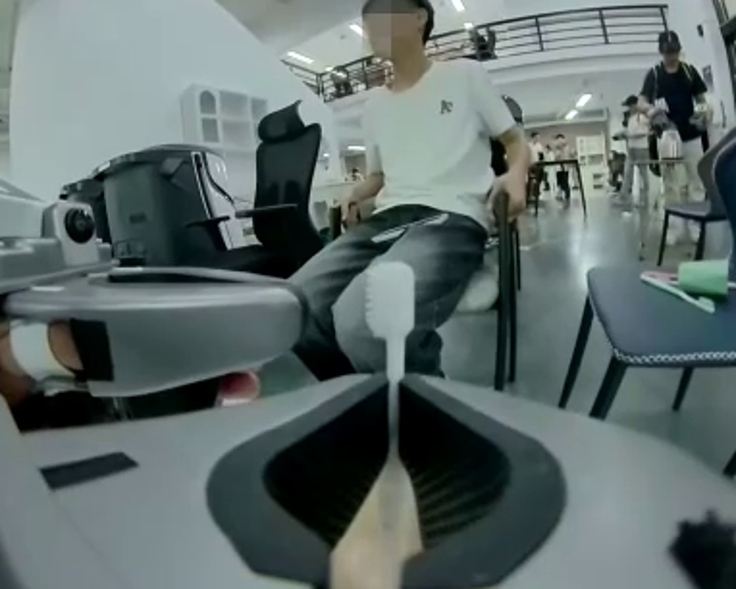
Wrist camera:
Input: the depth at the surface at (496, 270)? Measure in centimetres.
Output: About 61 centimetres
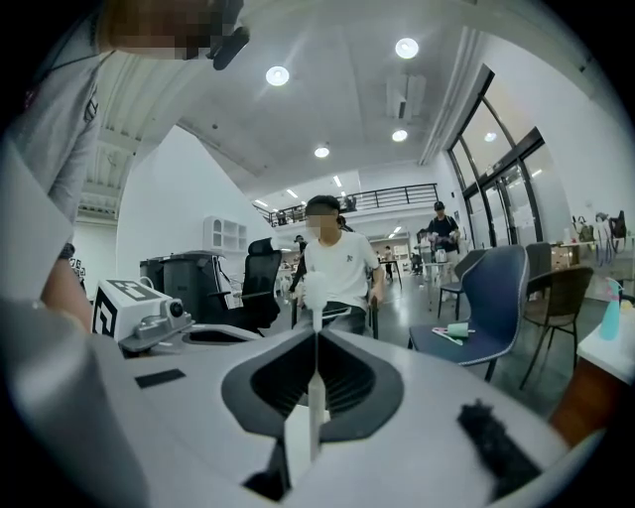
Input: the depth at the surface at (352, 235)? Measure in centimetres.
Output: About 90 centimetres
